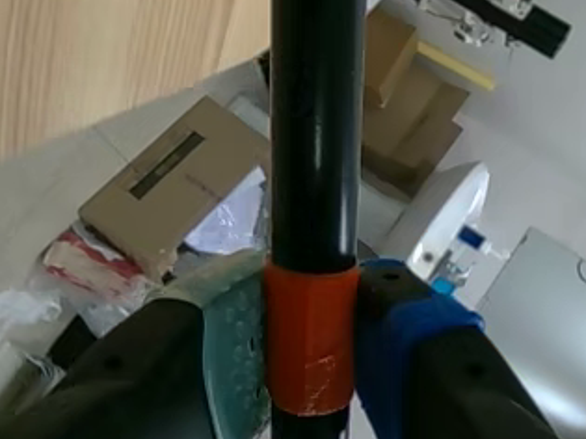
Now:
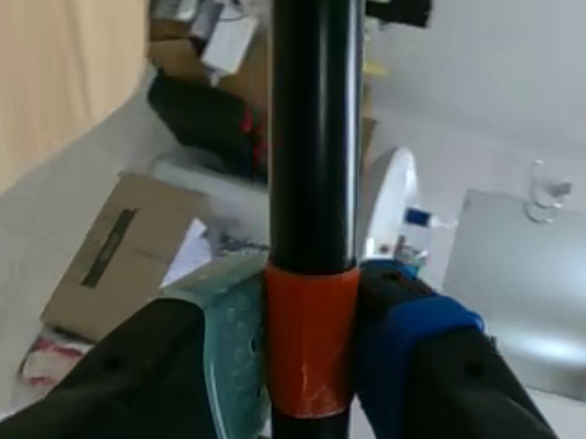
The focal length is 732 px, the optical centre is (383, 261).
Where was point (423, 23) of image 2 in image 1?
[550, 52]
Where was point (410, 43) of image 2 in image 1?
[527, 66]
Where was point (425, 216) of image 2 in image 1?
[478, 239]
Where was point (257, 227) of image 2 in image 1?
hidden
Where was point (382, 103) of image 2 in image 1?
[477, 114]
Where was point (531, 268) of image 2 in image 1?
[564, 324]
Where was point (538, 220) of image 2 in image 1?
out of view
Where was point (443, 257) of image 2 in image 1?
[483, 284]
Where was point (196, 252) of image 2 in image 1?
[249, 200]
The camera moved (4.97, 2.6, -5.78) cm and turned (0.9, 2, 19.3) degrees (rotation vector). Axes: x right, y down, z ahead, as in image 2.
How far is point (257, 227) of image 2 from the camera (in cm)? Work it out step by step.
Same point in image 1: hidden, so can't triangulate
Depth ≈ 224.5 cm
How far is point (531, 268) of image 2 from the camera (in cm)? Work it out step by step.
Same point in image 1: (564, 324)
Lens distortion: small
Corrected for the turn = (564, 324) rotated by (-0.9, -2, -19.3) degrees = (550, 276)
Shift in x = 550 − 531 = 19 px
Pixels from centre = 550 − 383 = 167 px
Depth = (focal length × move right − pixels from centre × move ahead) ÷ shift = (732 × 4.97 − 167 × (-5.78)) ÷ 19 = (3638.04 − (-965.26)) ÷ 19 = 4603.3 ÷ 19 = 242.3 cm
